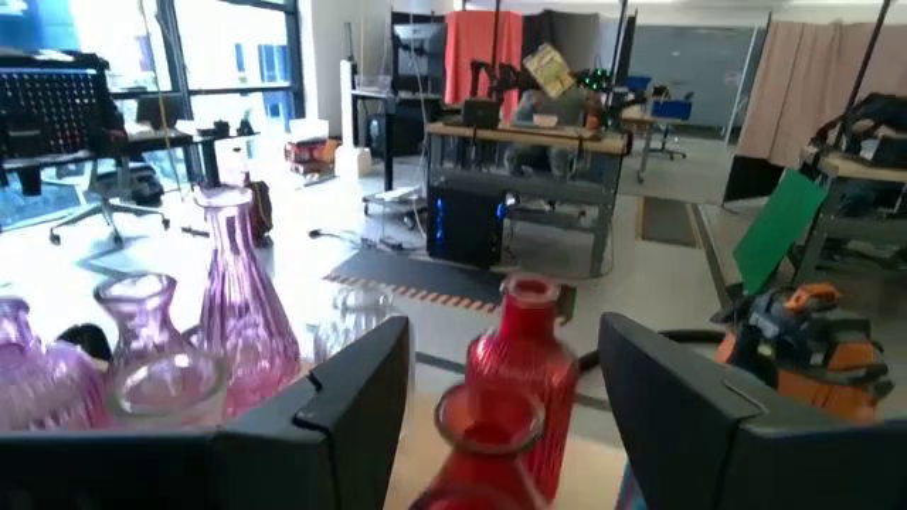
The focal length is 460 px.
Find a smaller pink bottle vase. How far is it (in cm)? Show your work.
Pixel: (133, 296)
Opposite edges: (130, 275), (149, 359)
Apparent span = √((149 − 130)² + (359 − 275)²) = 86 px
Real span ≈ 4.8 cm
Distance = focal length × real span ÷ apparent span = 460 × 4.8 ÷ 86 = 25.7 cm
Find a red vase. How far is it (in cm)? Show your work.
Pixel: (517, 356)
Opposite edges: (466, 374), (574, 393)
Apparent span = √((574 − 466)² + (393 − 374)²) = 110 px
Real span ≈ 5.7 cm
Distance = focal length × real span ÷ apparent span = 460 × 5.7 ÷ 110 = 23.8 cm
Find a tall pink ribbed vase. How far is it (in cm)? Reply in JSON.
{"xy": [244, 325], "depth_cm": 30.9}
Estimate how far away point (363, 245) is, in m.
3.257
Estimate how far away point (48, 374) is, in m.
0.195
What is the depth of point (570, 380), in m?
0.233
